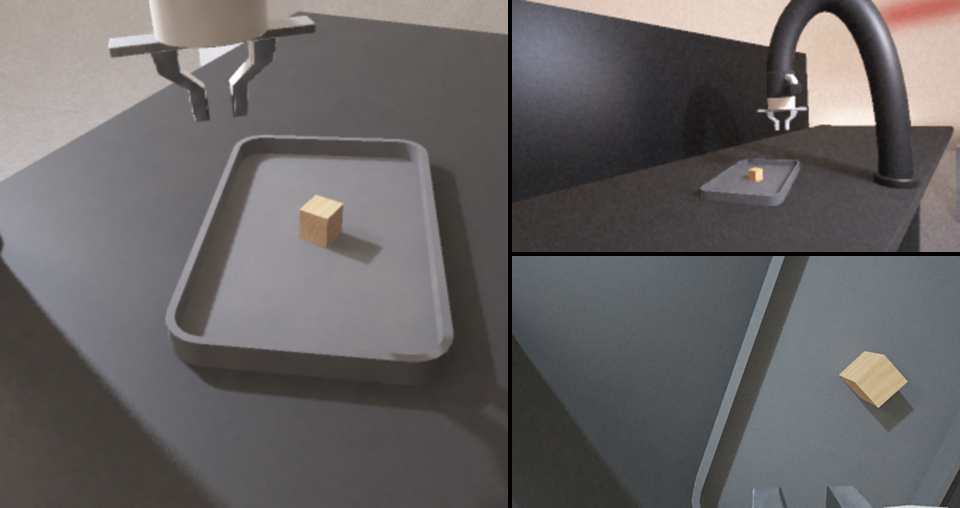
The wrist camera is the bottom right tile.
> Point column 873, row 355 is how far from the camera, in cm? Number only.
20.0
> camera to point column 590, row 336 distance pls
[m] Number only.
0.214
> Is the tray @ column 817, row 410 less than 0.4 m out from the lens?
yes
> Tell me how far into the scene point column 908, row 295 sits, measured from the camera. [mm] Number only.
211
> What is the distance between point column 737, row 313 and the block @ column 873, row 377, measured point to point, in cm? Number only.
10.6
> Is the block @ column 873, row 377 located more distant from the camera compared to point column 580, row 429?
no
